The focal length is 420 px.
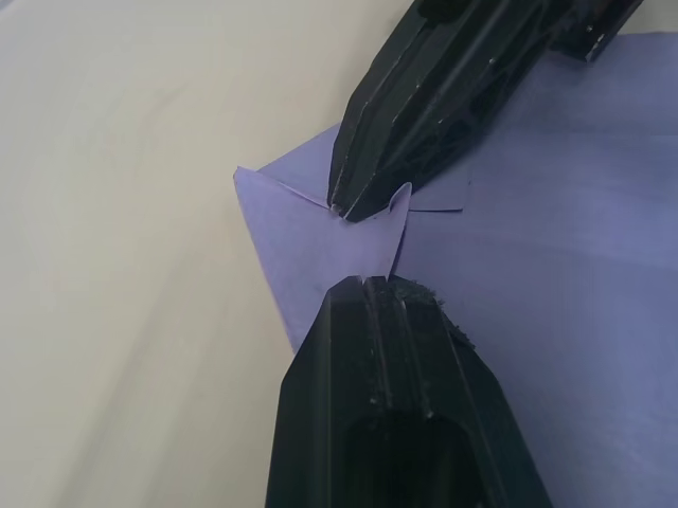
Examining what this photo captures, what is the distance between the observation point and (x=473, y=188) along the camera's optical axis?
0.368ft

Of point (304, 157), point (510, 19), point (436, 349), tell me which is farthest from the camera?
point (304, 157)

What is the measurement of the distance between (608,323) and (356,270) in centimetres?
5.7

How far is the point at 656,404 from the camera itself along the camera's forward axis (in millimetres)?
76

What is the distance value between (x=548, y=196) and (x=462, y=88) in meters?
0.03

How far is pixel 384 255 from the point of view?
0.10 meters

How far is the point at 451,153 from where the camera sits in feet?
0.34

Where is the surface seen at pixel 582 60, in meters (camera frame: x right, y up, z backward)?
(0.066, 0.052, -0.112)

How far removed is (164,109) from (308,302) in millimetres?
144

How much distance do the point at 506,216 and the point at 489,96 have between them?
2.9 cm

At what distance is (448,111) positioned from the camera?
0.10 m

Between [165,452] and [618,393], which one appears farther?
[165,452]

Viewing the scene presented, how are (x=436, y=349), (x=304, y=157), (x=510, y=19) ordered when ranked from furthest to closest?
(x=304, y=157)
(x=510, y=19)
(x=436, y=349)

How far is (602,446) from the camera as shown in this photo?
76 mm

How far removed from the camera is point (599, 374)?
0.08 meters

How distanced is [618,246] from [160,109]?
195 mm

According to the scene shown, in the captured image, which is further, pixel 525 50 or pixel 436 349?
pixel 525 50

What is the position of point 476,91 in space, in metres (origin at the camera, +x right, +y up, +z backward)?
(0.031, 0.037, -0.094)

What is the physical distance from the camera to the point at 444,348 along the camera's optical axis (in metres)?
0.06

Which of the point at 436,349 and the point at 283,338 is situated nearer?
the point at 436,349

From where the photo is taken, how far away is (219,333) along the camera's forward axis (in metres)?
0.12

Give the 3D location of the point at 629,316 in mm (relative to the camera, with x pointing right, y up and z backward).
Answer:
(61, -13, -87)

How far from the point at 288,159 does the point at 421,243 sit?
0.05 meters
